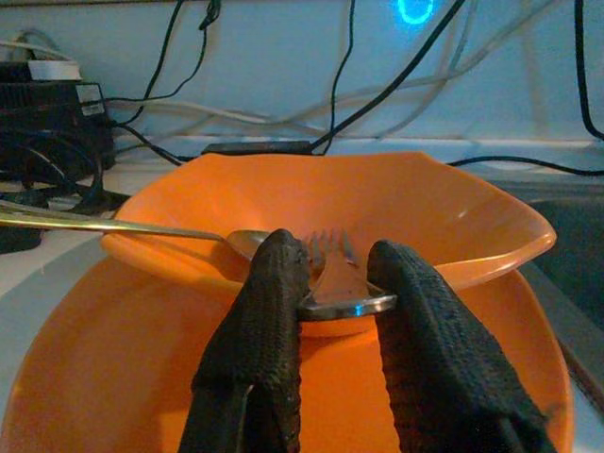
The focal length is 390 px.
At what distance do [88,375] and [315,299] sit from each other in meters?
0.121

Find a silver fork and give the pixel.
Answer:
[330, 274]

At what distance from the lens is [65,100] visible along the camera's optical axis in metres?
0.425

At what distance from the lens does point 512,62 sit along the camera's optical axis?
1.361 feet

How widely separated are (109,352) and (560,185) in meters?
0.430

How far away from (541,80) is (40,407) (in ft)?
1.686

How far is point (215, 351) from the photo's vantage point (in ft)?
0.210

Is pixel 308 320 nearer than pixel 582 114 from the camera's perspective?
Yes

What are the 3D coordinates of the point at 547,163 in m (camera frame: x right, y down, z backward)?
(0.284, -0.075, -0.432)

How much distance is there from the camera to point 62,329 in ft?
0.555

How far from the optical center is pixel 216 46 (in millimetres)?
452

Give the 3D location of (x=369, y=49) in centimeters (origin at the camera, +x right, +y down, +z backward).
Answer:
(7.6, -20.3, -42.4)

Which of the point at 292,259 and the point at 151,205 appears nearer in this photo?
the point at 292,259

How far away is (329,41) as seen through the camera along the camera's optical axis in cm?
42.8

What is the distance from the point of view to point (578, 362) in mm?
168

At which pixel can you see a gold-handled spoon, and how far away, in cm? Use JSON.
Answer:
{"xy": [124, 227], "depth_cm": 15.2}

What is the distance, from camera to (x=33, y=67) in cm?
41.8

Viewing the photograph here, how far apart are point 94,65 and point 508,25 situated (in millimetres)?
500

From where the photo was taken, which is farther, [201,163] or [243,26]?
[243,26]
